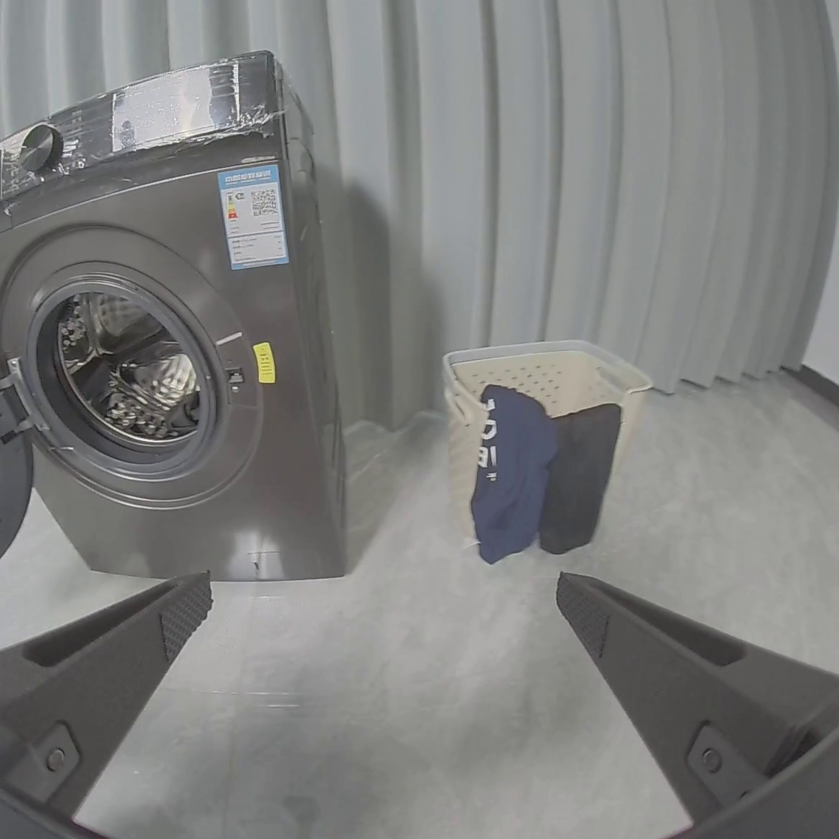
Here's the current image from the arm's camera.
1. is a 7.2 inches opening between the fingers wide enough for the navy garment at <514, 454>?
yep
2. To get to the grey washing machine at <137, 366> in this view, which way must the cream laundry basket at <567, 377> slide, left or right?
left
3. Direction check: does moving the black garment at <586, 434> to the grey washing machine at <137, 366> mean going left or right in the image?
left
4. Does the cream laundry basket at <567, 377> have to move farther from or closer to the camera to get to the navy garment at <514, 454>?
closer
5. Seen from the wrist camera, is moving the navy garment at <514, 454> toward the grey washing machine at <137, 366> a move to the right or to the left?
left
